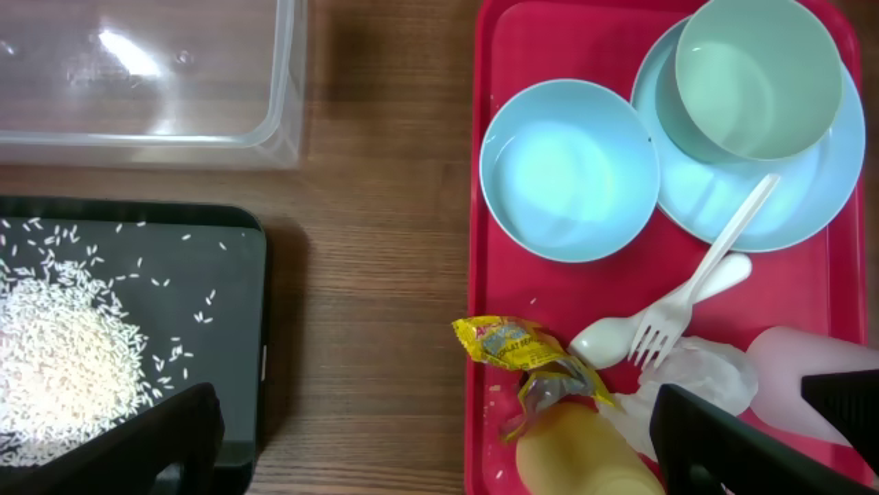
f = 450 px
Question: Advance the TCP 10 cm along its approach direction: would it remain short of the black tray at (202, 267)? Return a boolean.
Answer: True

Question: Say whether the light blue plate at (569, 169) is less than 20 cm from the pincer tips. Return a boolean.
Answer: False

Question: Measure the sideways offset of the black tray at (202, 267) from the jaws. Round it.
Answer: 17 cm to the left

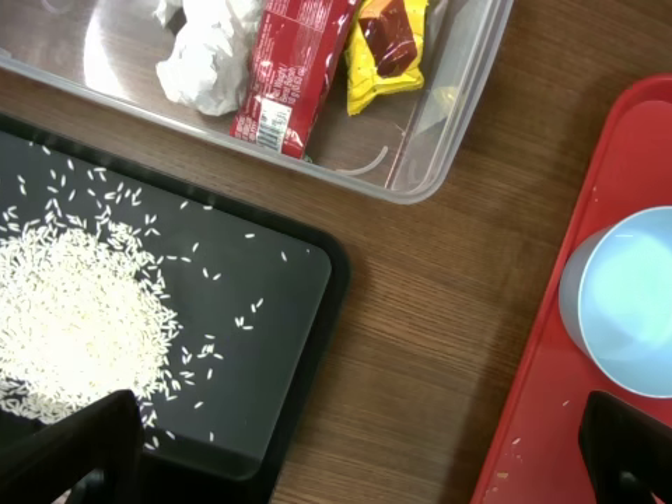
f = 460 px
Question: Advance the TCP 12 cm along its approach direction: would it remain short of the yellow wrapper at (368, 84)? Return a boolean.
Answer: True

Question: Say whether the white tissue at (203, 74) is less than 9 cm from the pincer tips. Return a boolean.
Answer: False

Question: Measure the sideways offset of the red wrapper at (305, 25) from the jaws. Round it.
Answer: 3 cm to the left

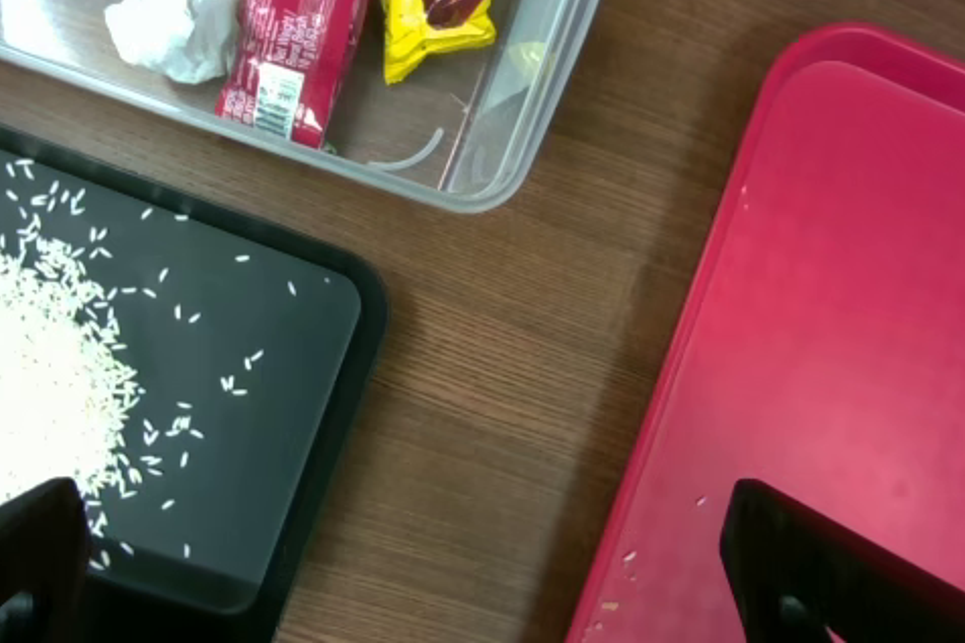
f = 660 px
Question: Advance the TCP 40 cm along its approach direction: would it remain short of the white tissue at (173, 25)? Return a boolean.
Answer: False

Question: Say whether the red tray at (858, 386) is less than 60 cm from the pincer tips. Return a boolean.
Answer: True

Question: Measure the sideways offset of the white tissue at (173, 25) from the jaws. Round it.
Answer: 9 cm to the left

